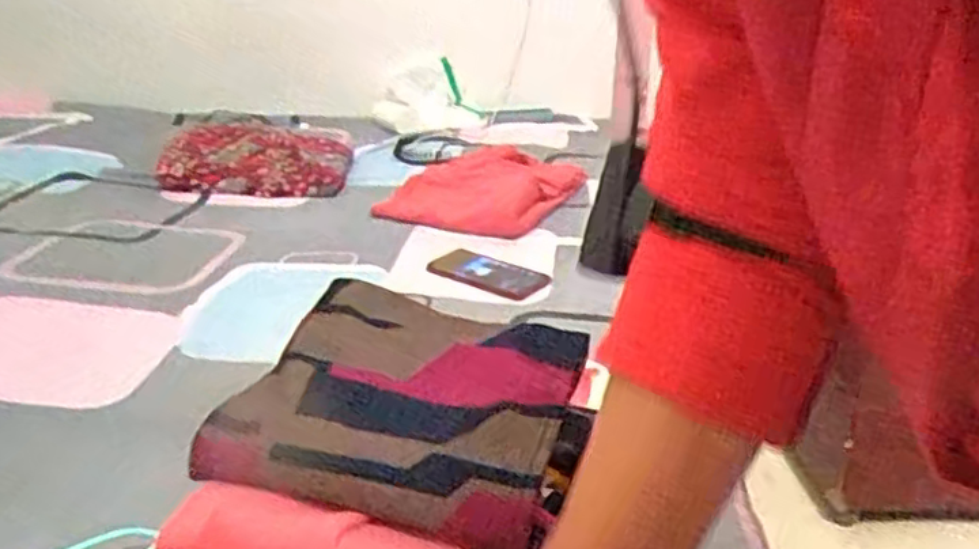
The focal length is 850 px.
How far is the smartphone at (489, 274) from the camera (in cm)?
114.1
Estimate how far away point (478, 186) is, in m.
1.39
